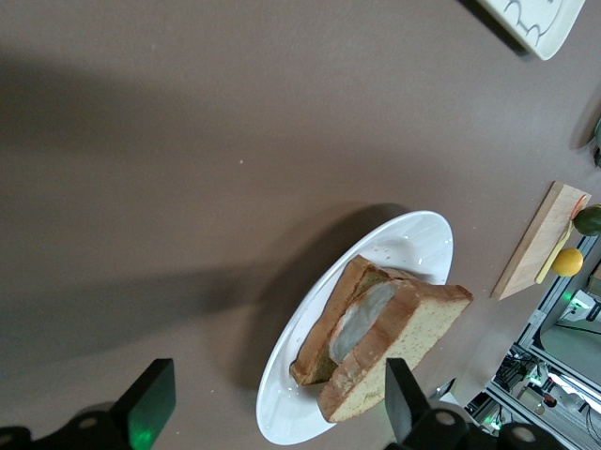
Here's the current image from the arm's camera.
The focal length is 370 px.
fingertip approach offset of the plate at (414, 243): 14.2 centimetres
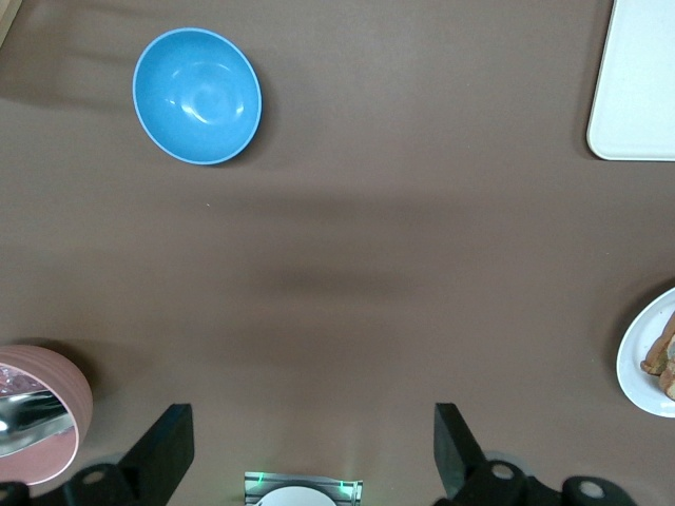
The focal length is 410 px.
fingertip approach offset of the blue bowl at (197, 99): 31.8 centimetres
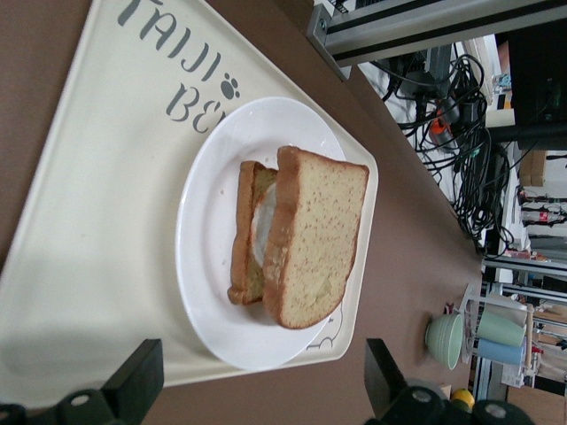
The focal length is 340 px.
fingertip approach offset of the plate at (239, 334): 12.9 centimetres
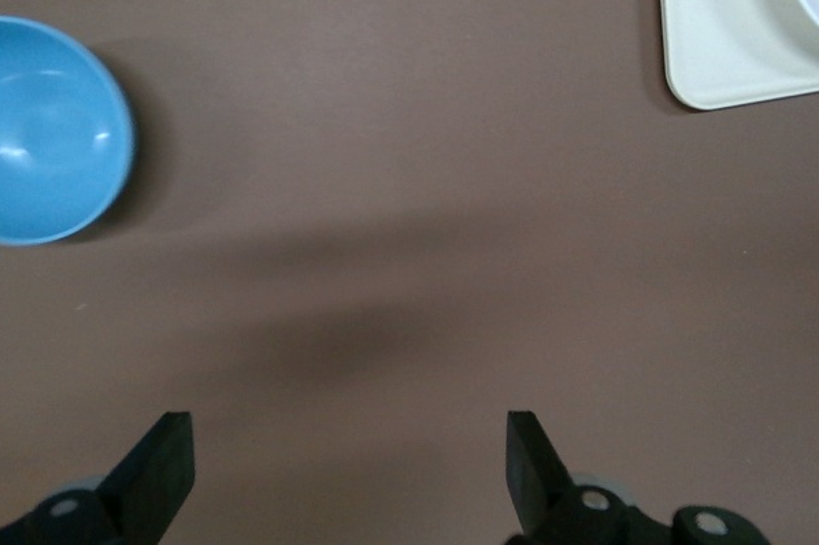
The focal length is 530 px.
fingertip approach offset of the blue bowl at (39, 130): 19.7 centimetres
